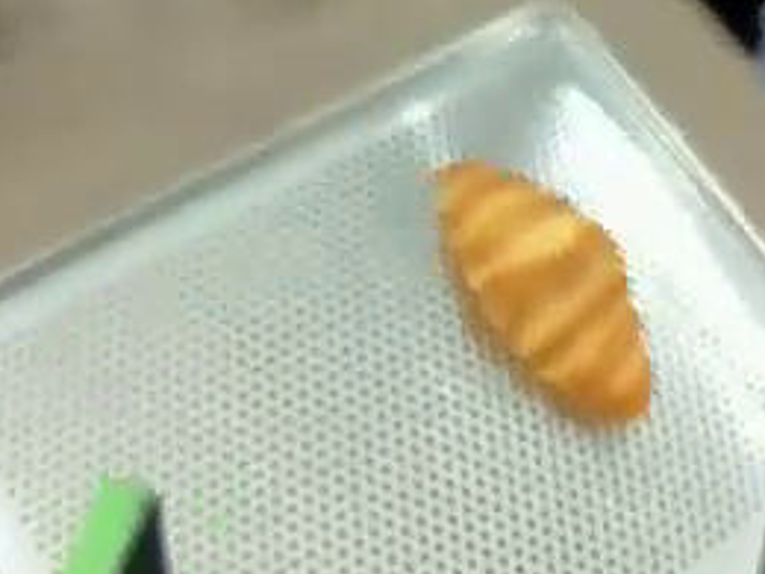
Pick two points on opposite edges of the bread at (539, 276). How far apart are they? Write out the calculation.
Real span: about 12.1 cm
Edges: (511, 171), (578, 421)
Span in the image = sqrt((578 - 511)^2 + (421 - 171)^2) = 259 px
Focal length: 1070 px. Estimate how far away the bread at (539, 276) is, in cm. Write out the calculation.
Depth = focal length * real span / span in the image = 1070 * 12.1 / 259 = 50.0 cm
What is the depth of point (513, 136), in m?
0.554
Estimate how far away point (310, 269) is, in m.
0.503
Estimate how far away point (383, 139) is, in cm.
54.2
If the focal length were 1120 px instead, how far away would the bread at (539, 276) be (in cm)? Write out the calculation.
Depth = focal length * real span / span in the image = 1120 * 12.1 / 259 = 52.3 cm
